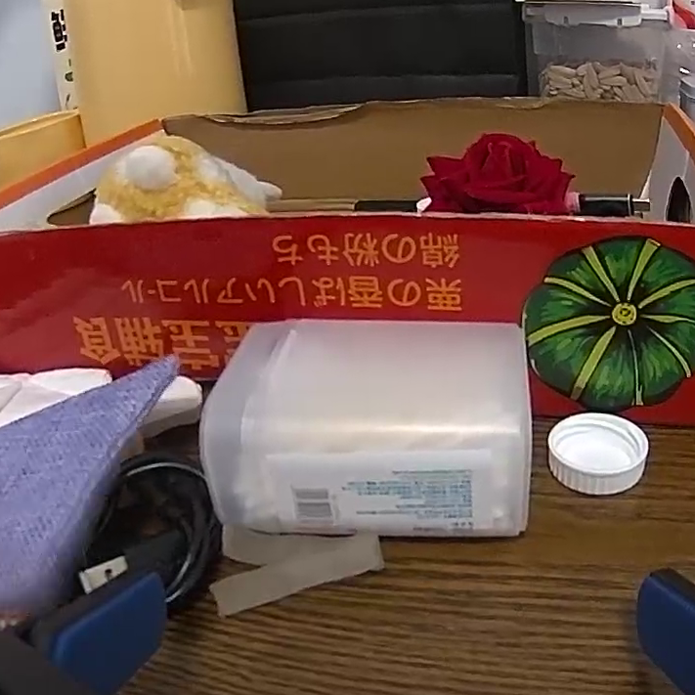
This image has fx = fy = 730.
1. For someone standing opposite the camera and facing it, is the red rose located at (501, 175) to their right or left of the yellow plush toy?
left
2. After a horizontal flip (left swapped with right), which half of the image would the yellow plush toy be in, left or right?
right
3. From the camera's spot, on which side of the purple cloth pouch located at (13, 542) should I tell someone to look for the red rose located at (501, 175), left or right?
right
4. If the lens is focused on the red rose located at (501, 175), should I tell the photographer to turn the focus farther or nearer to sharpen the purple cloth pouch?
nearer
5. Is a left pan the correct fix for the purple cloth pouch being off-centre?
yes
